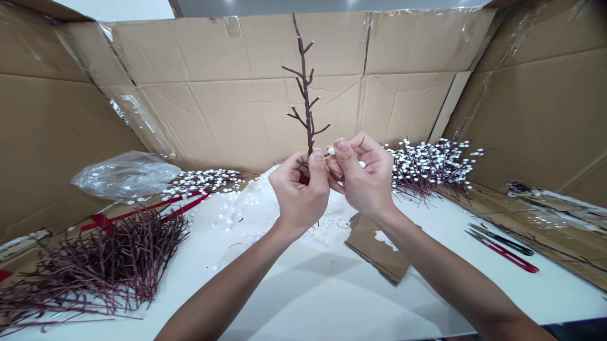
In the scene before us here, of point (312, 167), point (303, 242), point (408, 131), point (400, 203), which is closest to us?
point (312, 167)

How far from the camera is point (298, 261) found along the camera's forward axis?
28.7 cm

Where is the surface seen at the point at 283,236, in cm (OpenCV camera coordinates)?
(-2.5, 9.0, 15.1)

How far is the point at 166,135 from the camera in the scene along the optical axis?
562 millimetres

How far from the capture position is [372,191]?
0.464ft

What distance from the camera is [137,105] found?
1.584ft

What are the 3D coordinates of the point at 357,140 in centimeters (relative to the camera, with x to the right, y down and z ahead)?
(5.0, -3.9, 15.6)

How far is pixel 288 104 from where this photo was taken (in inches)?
21.13

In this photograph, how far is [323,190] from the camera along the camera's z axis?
139 mm

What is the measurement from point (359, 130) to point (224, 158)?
0.568m

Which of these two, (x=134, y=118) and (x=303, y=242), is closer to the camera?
(x=303, y=242)

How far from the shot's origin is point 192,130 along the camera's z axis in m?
0.566

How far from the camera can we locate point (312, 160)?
0.490 ft

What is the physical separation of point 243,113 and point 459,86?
2.491ft

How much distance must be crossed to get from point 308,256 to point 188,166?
2.201ft

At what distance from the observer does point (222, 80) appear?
47.1 cm

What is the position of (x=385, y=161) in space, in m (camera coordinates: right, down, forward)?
(0.073, -0.009, 0.147)

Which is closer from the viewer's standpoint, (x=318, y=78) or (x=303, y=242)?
(x=303, y=242)

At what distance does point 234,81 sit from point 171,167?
438 mm

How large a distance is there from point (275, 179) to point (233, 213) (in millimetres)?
368

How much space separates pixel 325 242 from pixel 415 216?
0.840ft

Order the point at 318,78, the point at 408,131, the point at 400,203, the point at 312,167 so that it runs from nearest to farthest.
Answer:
the point at 312,167
the point at 400,203
the point at 318,78
the point at 408,131
